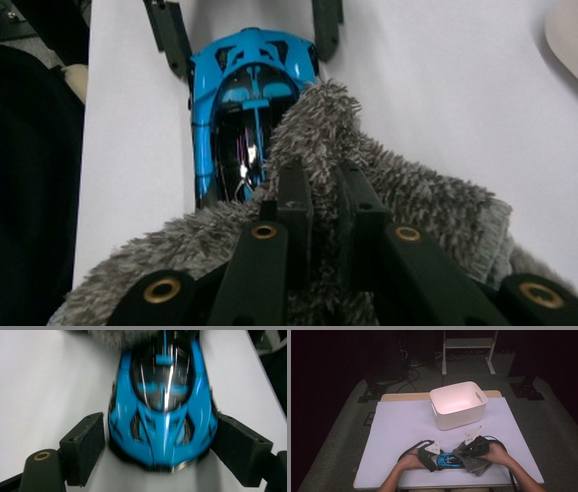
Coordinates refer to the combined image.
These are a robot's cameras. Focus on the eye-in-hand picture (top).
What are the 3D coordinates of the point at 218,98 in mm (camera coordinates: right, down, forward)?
(-34, -31, 143)

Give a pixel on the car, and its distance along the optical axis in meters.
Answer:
(239, 116), 0.139 meters

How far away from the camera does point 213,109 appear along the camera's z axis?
0.466 ft

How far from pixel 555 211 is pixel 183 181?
0.605ft

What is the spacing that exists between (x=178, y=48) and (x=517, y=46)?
0.634 ft

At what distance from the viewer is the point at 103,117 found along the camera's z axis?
0.168 meters

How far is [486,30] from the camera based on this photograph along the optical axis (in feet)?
0.591

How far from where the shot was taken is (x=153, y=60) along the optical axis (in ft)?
0.592

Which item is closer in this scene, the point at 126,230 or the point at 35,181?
the point at 126,230

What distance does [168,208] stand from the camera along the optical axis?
0.488 feet

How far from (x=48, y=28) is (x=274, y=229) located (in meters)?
0.504

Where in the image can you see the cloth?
(409, 198)

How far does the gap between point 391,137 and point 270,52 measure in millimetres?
78

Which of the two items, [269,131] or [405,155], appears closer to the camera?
[269,131]

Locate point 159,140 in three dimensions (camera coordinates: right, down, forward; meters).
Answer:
(-0.070, -0.012, 0.162)

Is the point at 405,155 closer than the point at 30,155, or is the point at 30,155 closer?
the point at 405,155

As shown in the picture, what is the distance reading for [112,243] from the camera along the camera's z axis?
0.471 feet

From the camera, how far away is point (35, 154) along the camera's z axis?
0.228m

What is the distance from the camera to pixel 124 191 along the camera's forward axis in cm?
15.2
